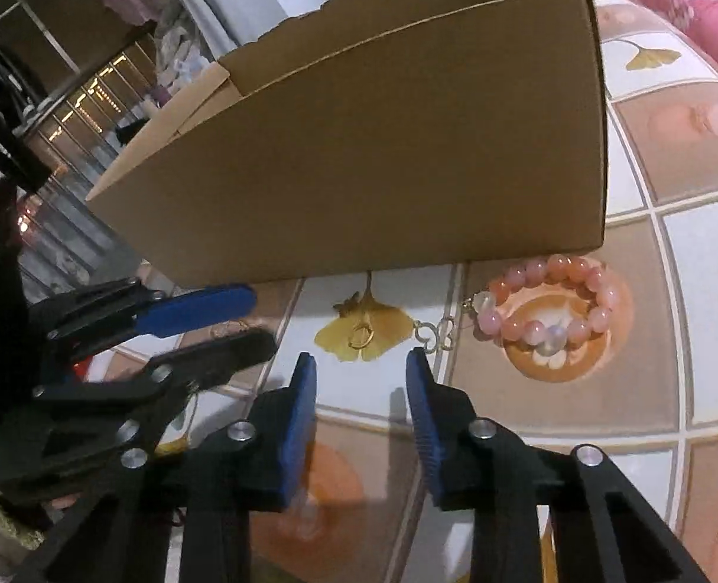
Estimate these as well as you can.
Q1. What's the range from the camera to the spot at pixel (293, 270) in centimeters? Round it. Return JSON.
A1. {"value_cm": 21}

Q2. What's the depth of the spot at pixel (158, 124) in this frame in centimeters? Round it. Return JSON.
A2. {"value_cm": 25}

Q3. Measure the straight-line distance from the spot at pixel (190, 150) to the spot at pixel (253, 354). Use centimeters. Round it. Return JSON.
A3. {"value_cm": 9}

Q4. I want to know how far the spot at pixel (511, 373) is from the camera. Use centimeters. Round it. Return JSON.
A4. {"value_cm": 13}

Q5. From this vantage point, how far off is the spot at pixel (190, 150) in centimeters? Round it. Return JSON.
A5. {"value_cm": 13}

Q6. Depth to the spot at pixel (336, 446), please. Use centimeters. Round it. Return JSON.
A6. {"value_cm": 15}

Q7. Next: the spot at pixel (253, 354) or the spot at pixel (178, 14), which is closer to the camera? Return JSON.
A7. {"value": "spot at pixel (253, 354)"}

Q8. Straight-line distance, the spot at pixel (178, 14) to the spot at pixel (336, 446) in centimeters? Round it. Return JSON.
A8. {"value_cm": 236}

